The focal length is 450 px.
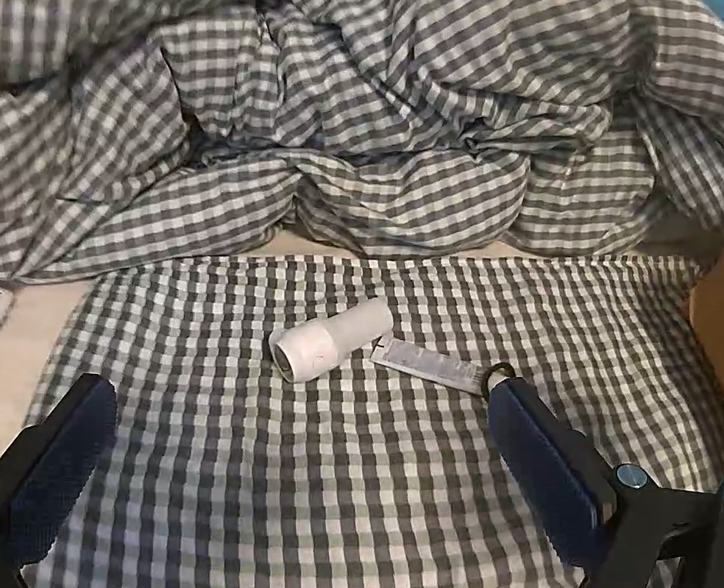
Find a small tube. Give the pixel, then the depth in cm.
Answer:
[430, 365], 37.2 cm

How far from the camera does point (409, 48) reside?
36.4 cm

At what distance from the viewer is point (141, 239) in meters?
0.39

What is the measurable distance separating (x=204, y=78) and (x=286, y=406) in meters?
0.30

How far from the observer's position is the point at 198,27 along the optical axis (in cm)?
33.5

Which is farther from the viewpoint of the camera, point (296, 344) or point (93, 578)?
point (296, 344)

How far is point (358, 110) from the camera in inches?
16.05

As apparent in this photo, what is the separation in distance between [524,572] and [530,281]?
292 mm

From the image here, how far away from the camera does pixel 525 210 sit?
0.49 m

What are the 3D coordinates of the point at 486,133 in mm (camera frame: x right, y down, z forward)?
(129, -157, 424)

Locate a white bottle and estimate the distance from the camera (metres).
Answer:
[330,344], 0.343 metres

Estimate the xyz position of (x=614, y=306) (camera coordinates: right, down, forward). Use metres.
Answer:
(0.283, 0.020, 0.451)

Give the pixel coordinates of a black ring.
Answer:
(499, 377)

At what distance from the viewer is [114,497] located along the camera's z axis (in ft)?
0.82

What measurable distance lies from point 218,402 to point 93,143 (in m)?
0.25

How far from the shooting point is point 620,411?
0.36m

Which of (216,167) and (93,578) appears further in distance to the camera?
(216,167)

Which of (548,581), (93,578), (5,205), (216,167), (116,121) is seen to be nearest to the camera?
(93,578)

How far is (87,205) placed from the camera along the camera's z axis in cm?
36.0

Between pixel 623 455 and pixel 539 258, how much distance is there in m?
0.26

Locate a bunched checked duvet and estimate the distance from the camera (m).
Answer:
(319, 78), 0.391 m
